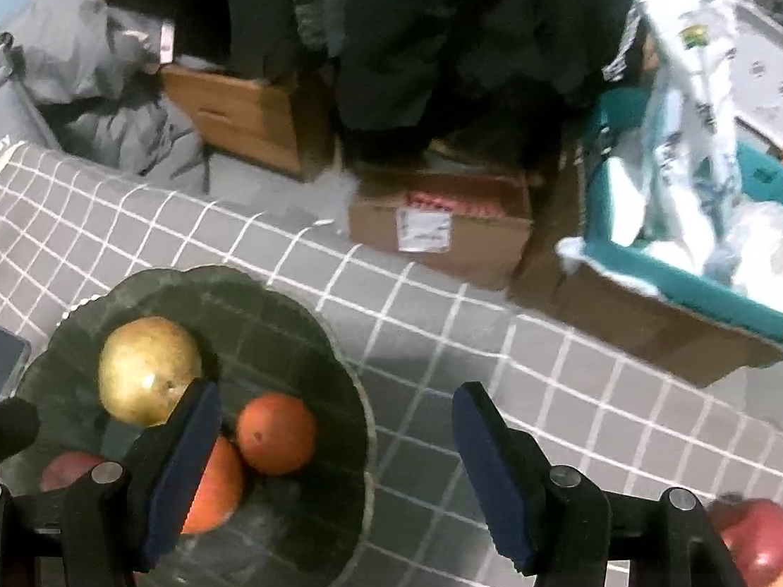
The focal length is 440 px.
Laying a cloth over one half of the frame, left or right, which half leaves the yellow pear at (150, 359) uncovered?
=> right
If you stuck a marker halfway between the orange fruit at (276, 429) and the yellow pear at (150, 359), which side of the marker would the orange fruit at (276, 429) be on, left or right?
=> right
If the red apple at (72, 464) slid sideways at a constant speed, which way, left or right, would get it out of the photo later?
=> right
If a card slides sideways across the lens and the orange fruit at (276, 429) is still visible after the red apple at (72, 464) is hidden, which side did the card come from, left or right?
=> left
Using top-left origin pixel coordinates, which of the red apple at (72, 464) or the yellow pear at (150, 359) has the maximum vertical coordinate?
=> the red apple
